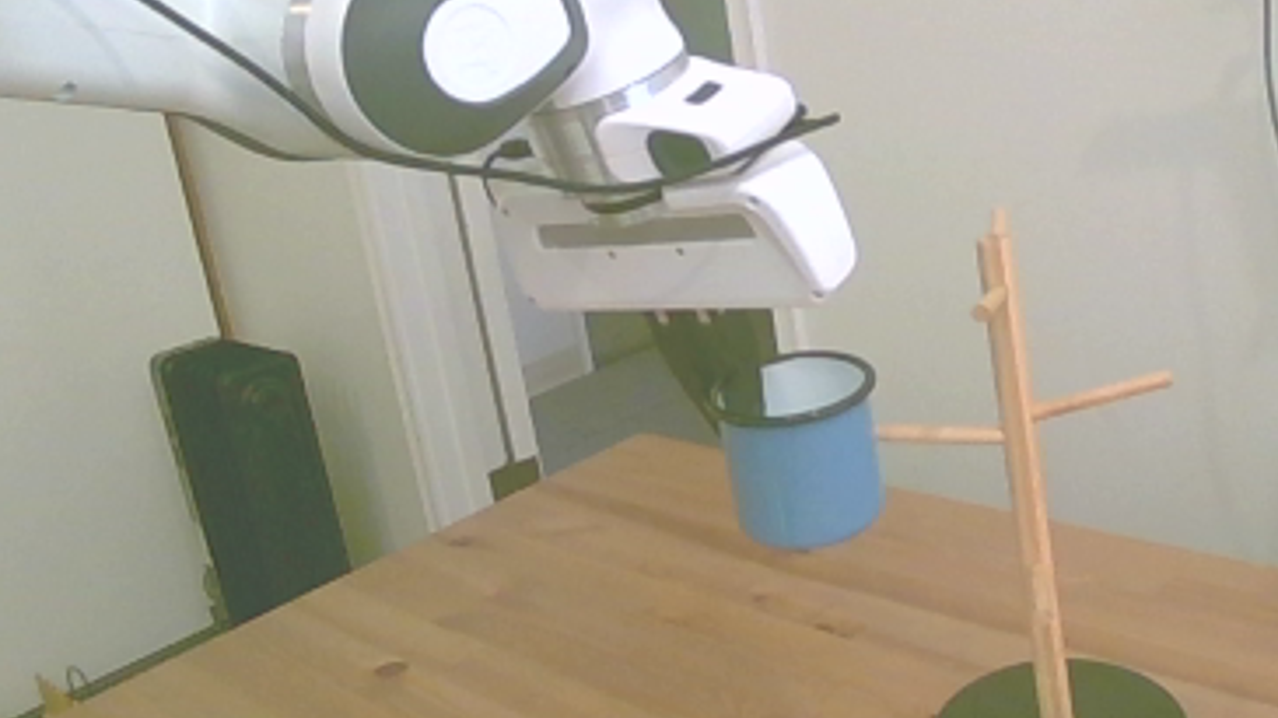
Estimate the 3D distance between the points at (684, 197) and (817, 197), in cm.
6.5
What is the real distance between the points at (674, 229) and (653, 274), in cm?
3.3
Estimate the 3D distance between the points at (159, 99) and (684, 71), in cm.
22.7
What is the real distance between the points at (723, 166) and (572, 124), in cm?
7.5
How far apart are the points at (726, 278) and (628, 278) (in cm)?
6.3
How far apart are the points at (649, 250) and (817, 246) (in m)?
0.101
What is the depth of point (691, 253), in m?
0.685
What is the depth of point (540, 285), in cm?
75.1
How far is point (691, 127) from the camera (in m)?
0.624
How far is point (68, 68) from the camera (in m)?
0.559
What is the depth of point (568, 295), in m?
0.746
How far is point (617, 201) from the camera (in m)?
0.671
